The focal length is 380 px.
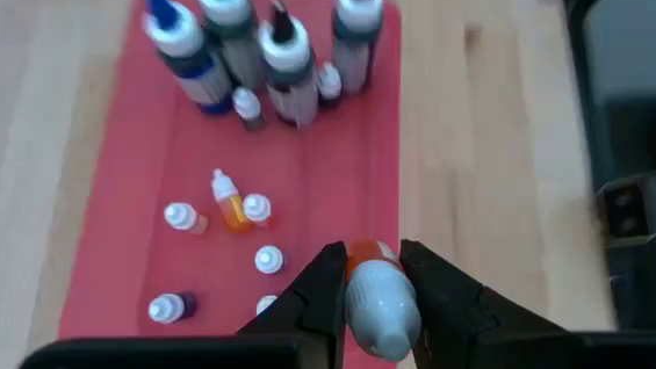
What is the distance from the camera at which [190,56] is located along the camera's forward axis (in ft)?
0.777

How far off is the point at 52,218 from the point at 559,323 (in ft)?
1.295

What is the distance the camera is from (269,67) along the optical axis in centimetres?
24.1

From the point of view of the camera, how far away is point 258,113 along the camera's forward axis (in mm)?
292

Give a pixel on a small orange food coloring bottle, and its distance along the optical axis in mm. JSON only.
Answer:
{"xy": [374, 292], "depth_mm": 76}

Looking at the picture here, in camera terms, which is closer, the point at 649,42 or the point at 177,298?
the point at 177,298

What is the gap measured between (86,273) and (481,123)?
1.110 feet

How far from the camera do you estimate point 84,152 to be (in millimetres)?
308

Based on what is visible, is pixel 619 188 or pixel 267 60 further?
pixel 619 188

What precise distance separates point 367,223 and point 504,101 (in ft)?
0.548

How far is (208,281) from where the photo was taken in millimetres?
282

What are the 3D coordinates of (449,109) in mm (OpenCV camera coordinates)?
(107, -66, 328)

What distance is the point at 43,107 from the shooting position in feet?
1.042

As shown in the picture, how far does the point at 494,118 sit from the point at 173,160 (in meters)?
0.275

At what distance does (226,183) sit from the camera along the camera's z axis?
27.9 cm

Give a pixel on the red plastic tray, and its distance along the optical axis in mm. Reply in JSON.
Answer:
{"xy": [122, 258], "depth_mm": 285}

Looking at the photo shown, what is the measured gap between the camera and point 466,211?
302 millimetres

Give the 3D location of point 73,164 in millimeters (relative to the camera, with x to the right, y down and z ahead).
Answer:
(-205, -16, 304)
